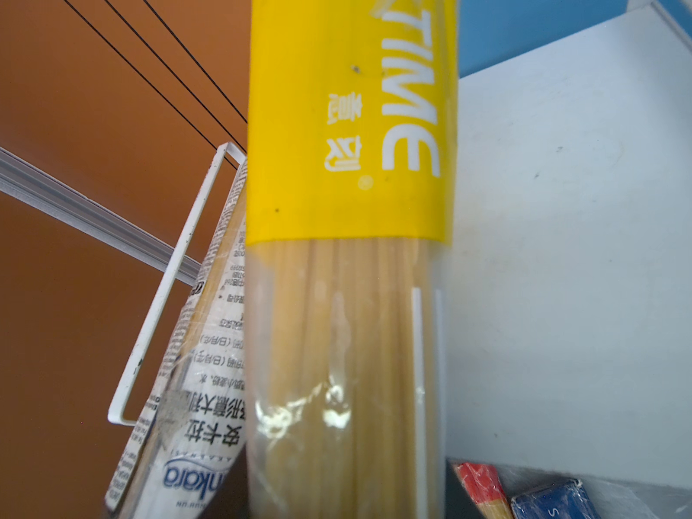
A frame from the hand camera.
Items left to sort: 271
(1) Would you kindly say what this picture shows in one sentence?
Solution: A clear package of long, thin, pale-yellow sticks that look like dry spaghetti, with a yellow label, is seen up close in front of a white surface.
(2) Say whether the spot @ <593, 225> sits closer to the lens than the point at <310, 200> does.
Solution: no
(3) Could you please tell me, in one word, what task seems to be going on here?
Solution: Grasping
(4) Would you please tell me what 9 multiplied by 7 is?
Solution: It is 63
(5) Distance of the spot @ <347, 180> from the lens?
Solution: 6.6 centimetres
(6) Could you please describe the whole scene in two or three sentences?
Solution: A transparent package with a bright yellow label and long, pale-yellow strands inside fills the middle of the view. Behind it on the left is another package with printed Chinese text, next to a white metal frame and an orange-brown surface. A plain white surface takes up most of the right side, with small red and dark blue packages near the bottom.
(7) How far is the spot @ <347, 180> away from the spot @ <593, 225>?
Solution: 10.8 centimetres
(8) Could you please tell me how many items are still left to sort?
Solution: 271 items
